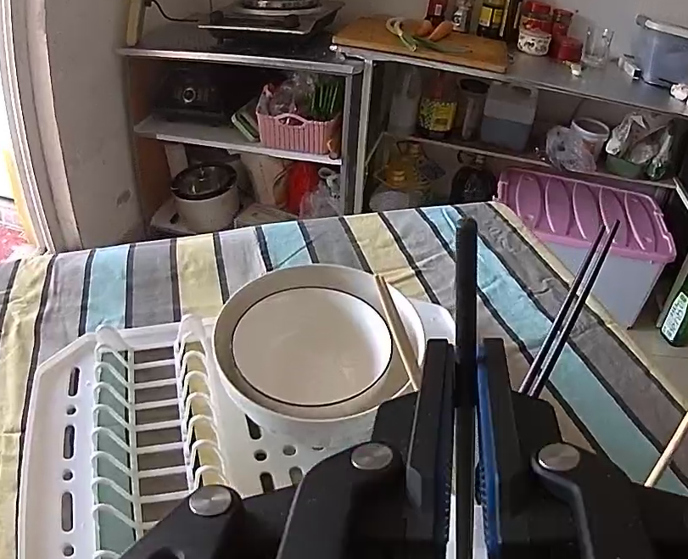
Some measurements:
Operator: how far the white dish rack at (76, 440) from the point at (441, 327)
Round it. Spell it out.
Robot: Thirty-four centimetres
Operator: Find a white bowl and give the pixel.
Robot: (305, 347)
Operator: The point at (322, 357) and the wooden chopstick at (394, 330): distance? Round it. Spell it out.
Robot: Six centimetres
